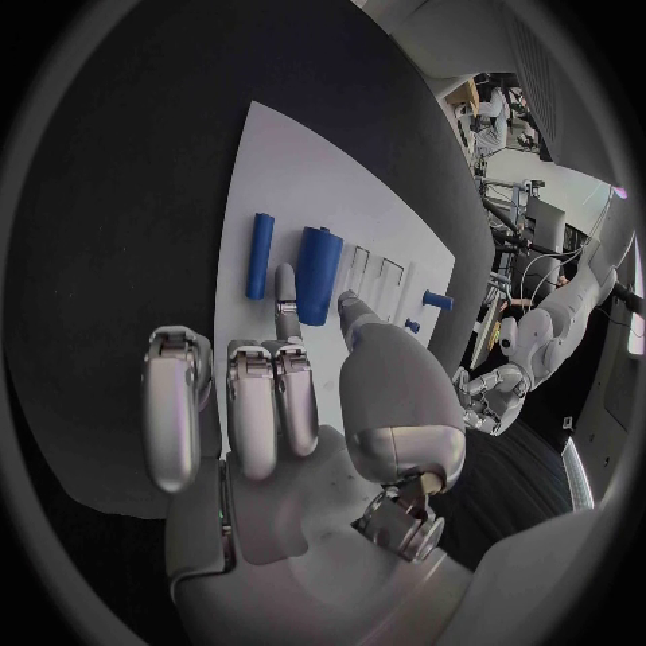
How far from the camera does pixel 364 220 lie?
0.17 meters

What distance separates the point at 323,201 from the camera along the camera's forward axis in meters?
0.14

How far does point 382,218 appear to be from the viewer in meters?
0.18

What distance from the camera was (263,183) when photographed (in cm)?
11.7

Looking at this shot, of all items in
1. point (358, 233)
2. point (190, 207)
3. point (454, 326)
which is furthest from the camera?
point (454, 326)

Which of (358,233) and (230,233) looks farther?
(358,233)

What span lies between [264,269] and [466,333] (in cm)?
68.4

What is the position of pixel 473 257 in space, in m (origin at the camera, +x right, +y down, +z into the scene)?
(0.405, -0.136, 0.361)

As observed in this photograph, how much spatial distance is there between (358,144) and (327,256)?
10.7cm

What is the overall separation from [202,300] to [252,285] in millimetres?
46

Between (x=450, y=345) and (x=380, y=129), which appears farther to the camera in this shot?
(x=450, y=345)

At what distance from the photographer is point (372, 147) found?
0.488 feet

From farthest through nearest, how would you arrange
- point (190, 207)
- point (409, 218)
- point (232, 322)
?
1. point (409, 218)
2. point (232, 322)
3. point (190, 207)

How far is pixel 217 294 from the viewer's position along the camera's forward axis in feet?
0.42

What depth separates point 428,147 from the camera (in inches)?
7.18

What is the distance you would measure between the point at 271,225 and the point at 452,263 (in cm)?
35.0

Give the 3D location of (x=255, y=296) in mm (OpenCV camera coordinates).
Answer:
(-47, -15, 129)

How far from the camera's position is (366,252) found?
168 mm

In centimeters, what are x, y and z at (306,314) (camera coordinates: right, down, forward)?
(-0.9, -0.5, 13.6)

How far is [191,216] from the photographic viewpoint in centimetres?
10.4

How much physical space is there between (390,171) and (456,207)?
0.20 meters

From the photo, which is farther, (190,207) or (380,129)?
(380,129)

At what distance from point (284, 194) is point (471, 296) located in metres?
0.58
